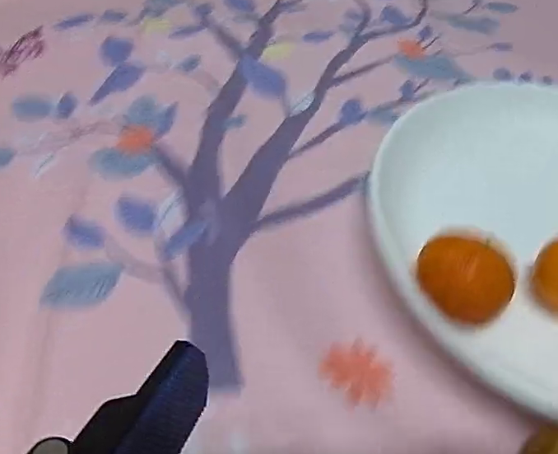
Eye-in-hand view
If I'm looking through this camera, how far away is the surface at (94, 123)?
about 32.7 cm
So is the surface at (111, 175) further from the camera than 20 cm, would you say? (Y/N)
Y
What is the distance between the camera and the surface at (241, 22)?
about 41.2 cm
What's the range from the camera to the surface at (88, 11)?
about 44.0 cm
